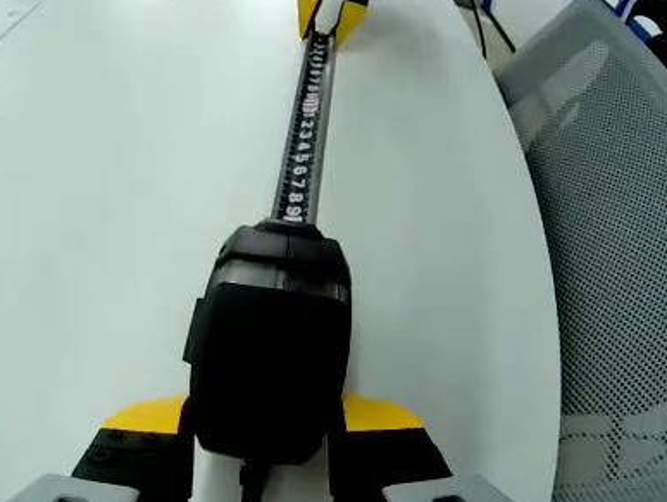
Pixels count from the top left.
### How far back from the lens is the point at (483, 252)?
23.3 cm from the camera.

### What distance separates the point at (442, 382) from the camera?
18.9 cm from the camera.

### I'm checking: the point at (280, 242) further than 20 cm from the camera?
No.

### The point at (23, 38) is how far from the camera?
I'd estimate 24.9 cm.

